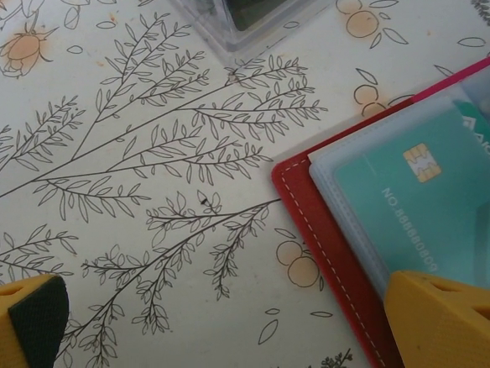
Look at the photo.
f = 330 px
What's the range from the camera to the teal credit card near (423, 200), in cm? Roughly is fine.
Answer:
Approx. 10cm.
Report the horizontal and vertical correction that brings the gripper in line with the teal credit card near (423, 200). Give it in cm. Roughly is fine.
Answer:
6cm to the right, 2cm up.
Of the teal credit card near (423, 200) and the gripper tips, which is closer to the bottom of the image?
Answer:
The gripper tips.
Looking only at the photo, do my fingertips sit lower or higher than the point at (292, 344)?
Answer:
Higher.
